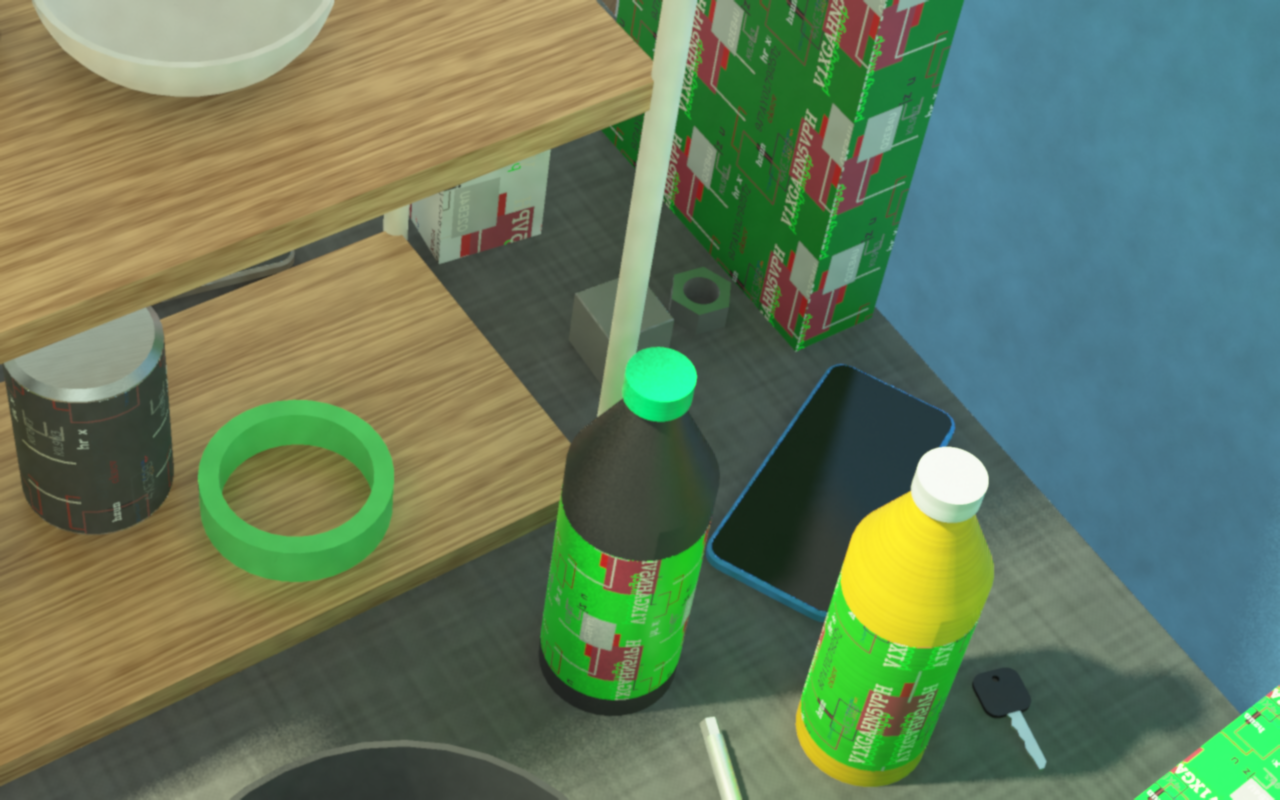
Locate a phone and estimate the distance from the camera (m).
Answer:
[825, 487], 1.168 m

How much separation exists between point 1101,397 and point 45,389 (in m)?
0.779

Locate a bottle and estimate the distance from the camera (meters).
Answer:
[898, 625], 0.962 meters

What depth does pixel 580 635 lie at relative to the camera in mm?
1029

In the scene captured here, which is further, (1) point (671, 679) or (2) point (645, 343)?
(2) point (645, 343)

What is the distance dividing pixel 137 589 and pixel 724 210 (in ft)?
1.288

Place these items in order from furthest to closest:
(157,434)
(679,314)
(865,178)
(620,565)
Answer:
(679,314) > (865,178) > (157,434) > (620,565)

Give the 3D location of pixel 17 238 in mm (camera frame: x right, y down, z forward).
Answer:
(-233, -61, 831)

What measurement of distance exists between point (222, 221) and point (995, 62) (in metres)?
0.764

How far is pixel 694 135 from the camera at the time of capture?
1.242 m

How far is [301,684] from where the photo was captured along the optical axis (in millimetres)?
1064

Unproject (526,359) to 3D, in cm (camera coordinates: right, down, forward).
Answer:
(-6.2, -2.2, 121.2)

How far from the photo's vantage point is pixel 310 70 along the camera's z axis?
0.908m

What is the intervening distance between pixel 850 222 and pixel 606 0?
1.558 meters

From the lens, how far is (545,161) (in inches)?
48.32

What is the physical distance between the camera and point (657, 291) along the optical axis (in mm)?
1256

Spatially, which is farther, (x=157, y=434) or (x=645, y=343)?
(x=645, y=343)

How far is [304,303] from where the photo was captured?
3.929 feet

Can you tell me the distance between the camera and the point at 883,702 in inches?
39.63
